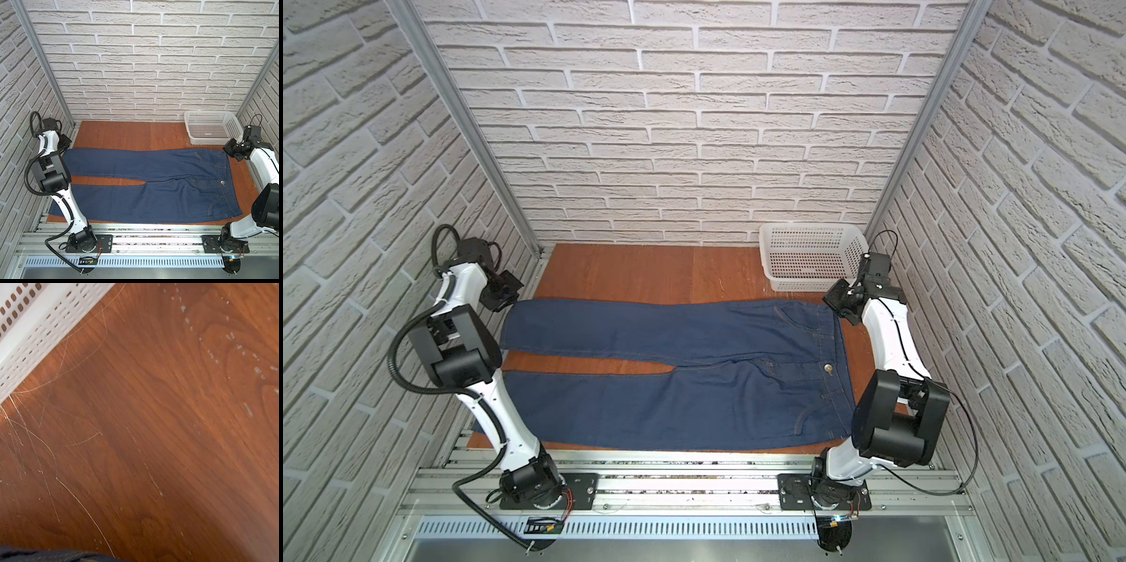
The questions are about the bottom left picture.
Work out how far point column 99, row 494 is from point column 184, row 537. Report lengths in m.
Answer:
Point column 99, row 494 and point column 184, row 537 sit about 0.081 m from each other.
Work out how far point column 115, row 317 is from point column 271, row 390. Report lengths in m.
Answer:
Point column 115, row 317 and point column 271, row 390 sit about 0.140 m from each other.
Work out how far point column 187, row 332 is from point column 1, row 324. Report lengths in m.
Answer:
Point column 187, row 332 and point column 1, row 324 sit about 0.196 m from each other.
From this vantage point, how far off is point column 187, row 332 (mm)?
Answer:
The range from the camera to point column 187, row 332 is 245 mm.
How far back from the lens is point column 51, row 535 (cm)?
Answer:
The z-distance from the camera to point column 51, row 535 is 25.1 cm.
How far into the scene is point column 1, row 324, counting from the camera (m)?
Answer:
Along the camera's viewing axis, point column 1, row 324 is 0.266 m out.
